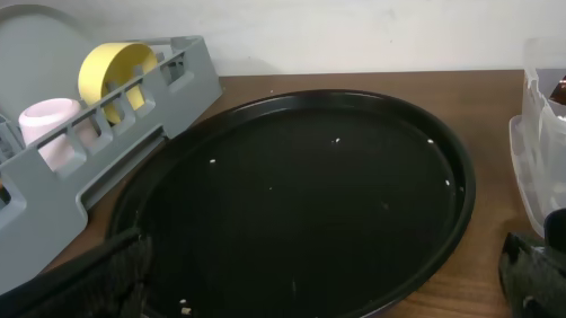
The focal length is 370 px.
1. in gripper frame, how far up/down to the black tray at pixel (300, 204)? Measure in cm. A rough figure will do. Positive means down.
16
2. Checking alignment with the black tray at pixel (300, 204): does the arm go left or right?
left
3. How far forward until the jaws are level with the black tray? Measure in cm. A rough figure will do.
22
